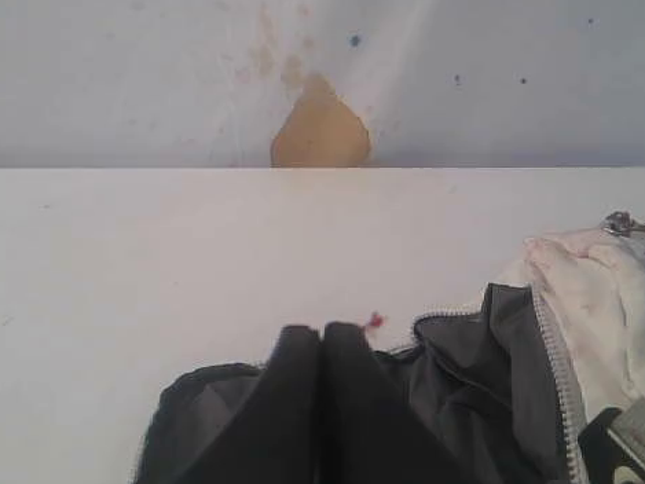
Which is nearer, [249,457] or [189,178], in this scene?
[249,457]

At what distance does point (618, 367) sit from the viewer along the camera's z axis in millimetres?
258

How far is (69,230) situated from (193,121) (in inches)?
8.13

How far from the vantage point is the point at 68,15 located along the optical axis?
26.98 inches

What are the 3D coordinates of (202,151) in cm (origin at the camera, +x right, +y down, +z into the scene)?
(-13.8, -10.4, 77.3)

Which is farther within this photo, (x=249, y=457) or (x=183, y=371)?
(x=183, y=371)

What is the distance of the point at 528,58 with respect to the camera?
2.345ft

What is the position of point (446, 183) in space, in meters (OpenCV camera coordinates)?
(0.129, -0.061, 0.702)

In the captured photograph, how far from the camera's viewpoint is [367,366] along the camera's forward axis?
10.0 centimetres

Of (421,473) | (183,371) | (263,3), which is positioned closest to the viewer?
(421,473)

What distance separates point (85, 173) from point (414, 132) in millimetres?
364

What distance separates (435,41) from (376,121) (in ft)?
0.355

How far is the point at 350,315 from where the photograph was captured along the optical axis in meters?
0.505

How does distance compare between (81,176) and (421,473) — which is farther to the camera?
(81,176)

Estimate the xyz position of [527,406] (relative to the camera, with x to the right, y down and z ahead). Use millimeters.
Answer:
(96, 77, 329)

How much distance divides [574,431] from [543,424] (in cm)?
5.1

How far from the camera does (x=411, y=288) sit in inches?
21.07

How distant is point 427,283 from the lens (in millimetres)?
538

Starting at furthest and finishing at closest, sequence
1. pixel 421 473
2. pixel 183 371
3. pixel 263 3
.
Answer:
pixel 263 3 > pixel 183 371 > pixel 421 473

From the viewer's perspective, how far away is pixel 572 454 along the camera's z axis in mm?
260

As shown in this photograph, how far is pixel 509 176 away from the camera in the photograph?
0.714 meters

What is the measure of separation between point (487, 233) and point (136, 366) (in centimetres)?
32.1

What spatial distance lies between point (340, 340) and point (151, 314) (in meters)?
0.417
